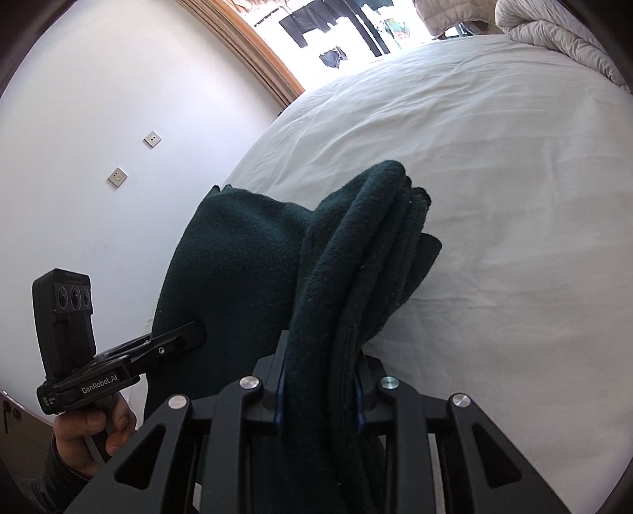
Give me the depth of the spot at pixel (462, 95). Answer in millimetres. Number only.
304
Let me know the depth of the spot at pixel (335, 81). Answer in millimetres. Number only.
872
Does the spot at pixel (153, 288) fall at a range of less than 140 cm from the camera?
Yes.
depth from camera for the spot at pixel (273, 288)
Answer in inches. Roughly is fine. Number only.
7
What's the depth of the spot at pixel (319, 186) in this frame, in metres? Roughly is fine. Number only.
0.35
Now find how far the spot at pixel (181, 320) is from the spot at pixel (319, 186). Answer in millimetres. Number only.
264
